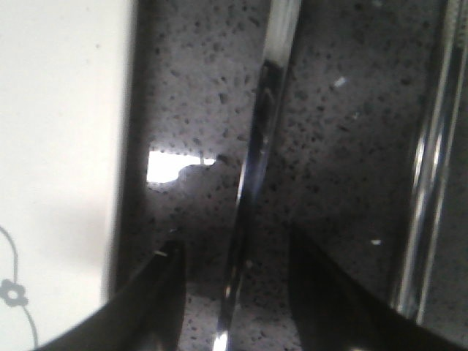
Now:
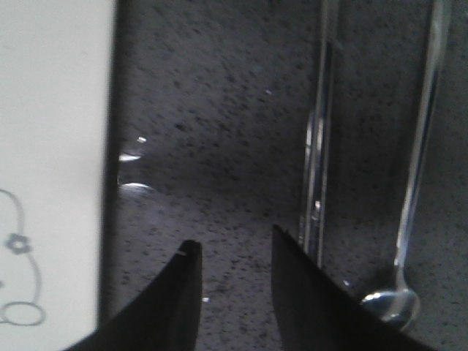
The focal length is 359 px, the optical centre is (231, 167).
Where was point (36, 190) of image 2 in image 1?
[34, 229]
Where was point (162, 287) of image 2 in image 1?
on the gripper
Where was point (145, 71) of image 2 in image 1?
[178, 76]
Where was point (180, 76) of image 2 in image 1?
[227, 84]
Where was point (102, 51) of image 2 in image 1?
[120, 48]
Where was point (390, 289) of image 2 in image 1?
out of view
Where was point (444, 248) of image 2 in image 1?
out of view
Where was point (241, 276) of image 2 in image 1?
out of view
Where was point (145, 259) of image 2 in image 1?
hidden
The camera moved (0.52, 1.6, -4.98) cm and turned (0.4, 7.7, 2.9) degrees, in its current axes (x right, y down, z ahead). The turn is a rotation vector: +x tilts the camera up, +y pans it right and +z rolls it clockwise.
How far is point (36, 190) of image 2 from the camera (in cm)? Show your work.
Match in image 1: (34, 229)
Lens distortion: small
With the camera's turn undone = (34, 229) rotated by (-0.4, -7.7, -2.9) degrees = (-31, 249)
Shift in x = -31 - 36 = -67 px
Pixels from centre = -31 - 231 = -262 px
Depth = (focal length * move right - pixels from centre * move ahead) / shift = (359 * 0.52 - (-262) * (-4.98)) / (-67) = (186.68 - 1304.76) / (-67) = -1118.08 / (-67) = 16.7 cm
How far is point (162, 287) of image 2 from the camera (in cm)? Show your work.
Match in image 1: it moves with the camera, so can't triangulate
Depth ~ 8.4 cm
